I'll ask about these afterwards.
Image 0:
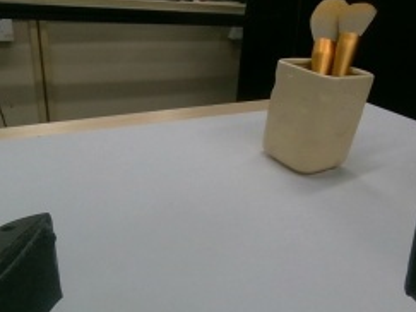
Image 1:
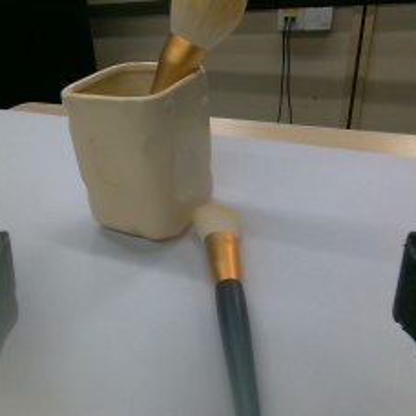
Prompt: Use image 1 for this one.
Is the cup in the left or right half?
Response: Left.

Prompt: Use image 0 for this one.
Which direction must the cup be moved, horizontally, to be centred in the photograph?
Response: Left.

